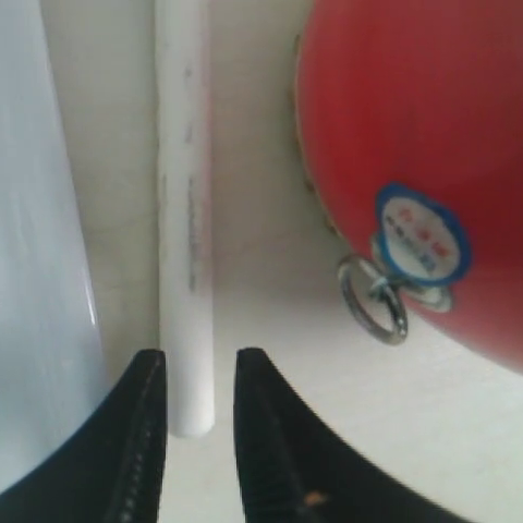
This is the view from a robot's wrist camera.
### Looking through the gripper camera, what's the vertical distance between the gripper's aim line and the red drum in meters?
You need 0.066 metres up.

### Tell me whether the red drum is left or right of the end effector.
Hmm, right.

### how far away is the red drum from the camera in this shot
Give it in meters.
Its depth is about 0.083 metres.

